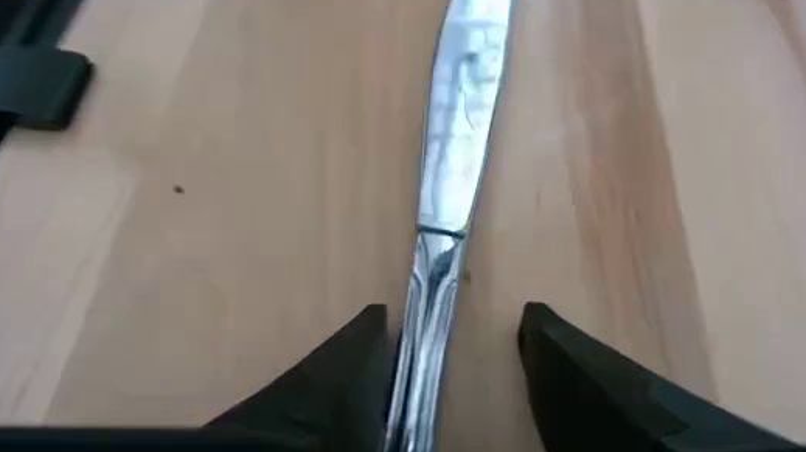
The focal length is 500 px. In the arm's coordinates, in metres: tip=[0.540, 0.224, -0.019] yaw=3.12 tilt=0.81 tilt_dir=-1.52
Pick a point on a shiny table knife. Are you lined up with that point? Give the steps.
Shiny table knife: pixel (458, 97)
Where the gripper would land if lowered straight down: (458, 323)
Gap right in the image ~ 0.000 m
Gap up in the image ~ 0.035 m
Image right, in the arm's axes = (cos(yaw), sin(yaw)) = (cos(3.12), sin(3.12)) = (-1.000, 0.022)
Image up, in the arm's axes = (-sin(yaw), cos(yaw)) = (-0.022, -1.000)
Move = gap right * image right + gap up * image up = 0.000 * (-1.000, 0.022) + 0.035 * (-0.022, -1.000) = (-0.001, -0.035) m
Target = tip + move = (0.540, 0.224) + (-0.001, -0.035) = (0.539, 0.189) m
Distance to move = sqrt((-0.001)**2 + (-0.035)**2) = 0.035 m
Lined up (within 0.02 m)? 0.035 >= 0.02, so no
